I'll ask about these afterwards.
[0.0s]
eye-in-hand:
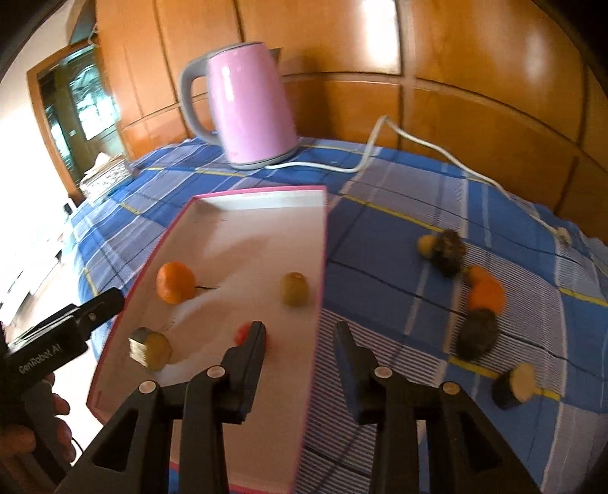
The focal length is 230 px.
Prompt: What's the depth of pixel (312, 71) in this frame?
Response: 14.8in

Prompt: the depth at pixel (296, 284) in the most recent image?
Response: 7.3in

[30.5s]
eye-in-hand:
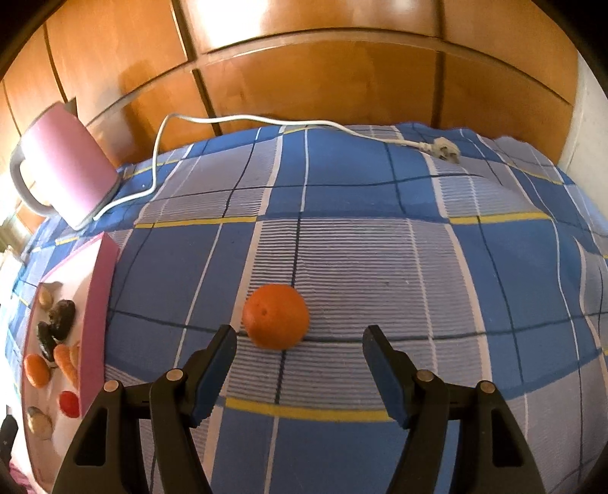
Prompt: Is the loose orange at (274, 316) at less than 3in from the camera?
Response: Nope

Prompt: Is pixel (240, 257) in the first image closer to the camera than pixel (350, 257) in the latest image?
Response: Nope

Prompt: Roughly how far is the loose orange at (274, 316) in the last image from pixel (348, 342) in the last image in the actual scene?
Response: 2.0in

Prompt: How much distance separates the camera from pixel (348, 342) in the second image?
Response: 5.4in

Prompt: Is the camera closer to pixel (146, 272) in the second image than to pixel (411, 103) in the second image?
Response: Yep

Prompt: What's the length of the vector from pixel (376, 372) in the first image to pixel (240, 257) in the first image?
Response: 7.8in

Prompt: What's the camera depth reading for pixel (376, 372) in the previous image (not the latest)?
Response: 2.9in

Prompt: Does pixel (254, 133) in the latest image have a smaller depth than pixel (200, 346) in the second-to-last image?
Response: Nope

